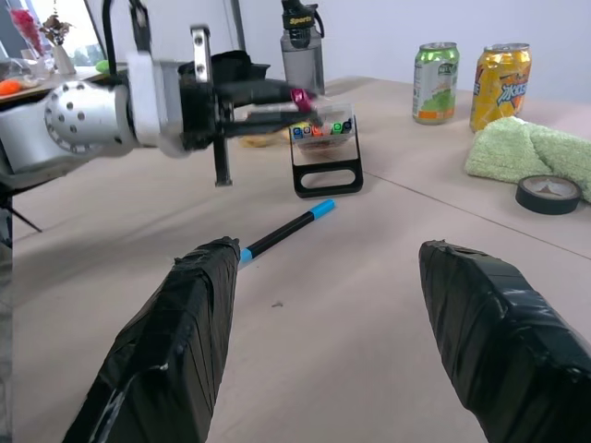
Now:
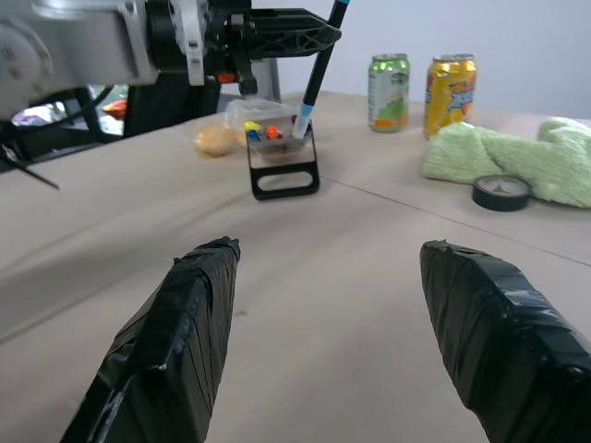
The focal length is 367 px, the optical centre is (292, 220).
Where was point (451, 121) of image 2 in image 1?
[499, 115]
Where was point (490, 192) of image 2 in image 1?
[535, 193]
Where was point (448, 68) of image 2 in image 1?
[500, 59]
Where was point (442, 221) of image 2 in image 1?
[483, 222]
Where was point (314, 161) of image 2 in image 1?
[357, 159]
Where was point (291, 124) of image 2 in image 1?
[334, 120]
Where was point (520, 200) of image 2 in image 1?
[568, 203]
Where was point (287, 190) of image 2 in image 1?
[329, 186]
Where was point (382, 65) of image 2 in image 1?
[430, 55]
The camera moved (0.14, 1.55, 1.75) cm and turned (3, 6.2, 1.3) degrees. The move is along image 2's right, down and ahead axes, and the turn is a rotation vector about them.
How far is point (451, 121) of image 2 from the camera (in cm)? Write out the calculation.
Same point in image 1: (499, 115)
Lens distortion: small
With the camera's turn undone = (499, 115) rotated by (-3, -6.2, -1.3) degrees = (445, 136)
Shift in y = 136 - 121 = 15 px
Pixels from centre = 136 - 220 = -84 px
Depth = (focal length * move down - pixels from centre * move ahead) / shift = (367 * 1.55 - (-84) * 1.75) / 15 = (568.85 - (-147)) / 15 = 715.85 / 15 = 47.7 cm
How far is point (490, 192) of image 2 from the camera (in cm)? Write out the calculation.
Same point in image 1: (535, 193)
Lens distortion: small
With the camera's turn undone = (535, 193) rotated by (-3, -6.2, -1.3) degrees = (481, 209)
Shift in y = 209 - 192 = 17 px
Pixels from centre = 209 - 220 = -11 px
Depth = (focal length * move down - pixels from centre * move ahead) / shift = (367 * 1.55 - (-11) * 1.75) / 17 = (568.85 - (-19.25)) / 17 = 588.1 / 17 = 34.6 cm
